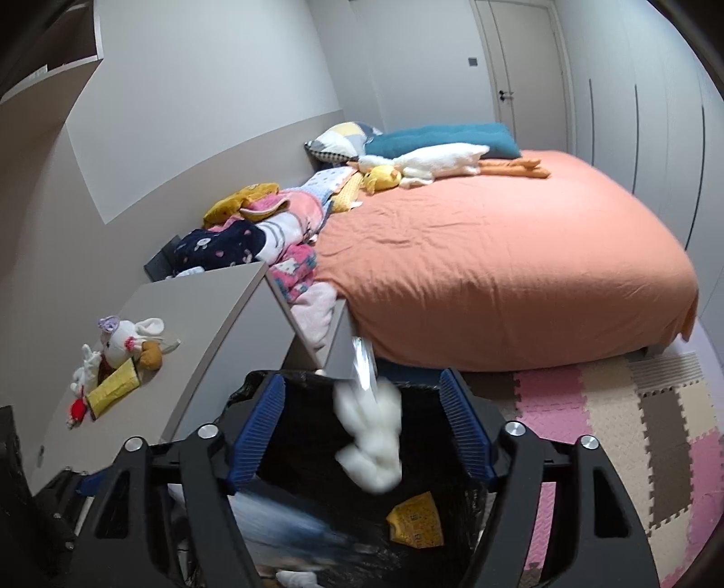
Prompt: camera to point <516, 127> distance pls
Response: 80.4 in

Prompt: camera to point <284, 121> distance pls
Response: 53.0 in

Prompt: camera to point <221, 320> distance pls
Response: 14.6 in

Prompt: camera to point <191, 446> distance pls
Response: 2.4 in

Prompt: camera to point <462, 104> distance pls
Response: 79.9 in

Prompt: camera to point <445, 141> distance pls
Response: 56.7 in

